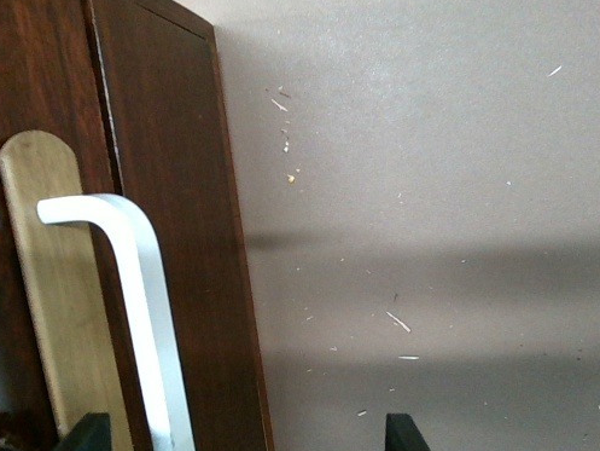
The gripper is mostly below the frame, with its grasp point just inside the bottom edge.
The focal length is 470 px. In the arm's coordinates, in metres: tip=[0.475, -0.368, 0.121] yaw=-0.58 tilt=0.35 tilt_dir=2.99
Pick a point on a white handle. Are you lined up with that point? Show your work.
White handle: pixel (121, 219)
Where the gripper would land: (327, 309)
Offset right in the picture ≈ -0.026 m
Offset up in the picture ≈ 0.078 m
Picture right, in the arm's axes = (cos(yaw), sin(yaw)) = (cos(-0.58), sin(-0.58)) = (0.836, -0.548)
Picture up, in the arm's axes = (-sin(yaw), cos(yaw)) = (0.548, 0.836)
Move = offset right × picture right + offset up × picture up = -0.026 × (0.836, -0.548) + 0.078 × (0.548, 0.836) = (0.021, 0.079) m
Goal = tip + move = (0.475, -0.368) + (0.021, 0.079) = (0.496, -0.289) m
Distance to move = √(0.021² + 0.079²) = 0.082 m
Lined up (within 0.02 m)? 0.082 ≥ 0.02, so no
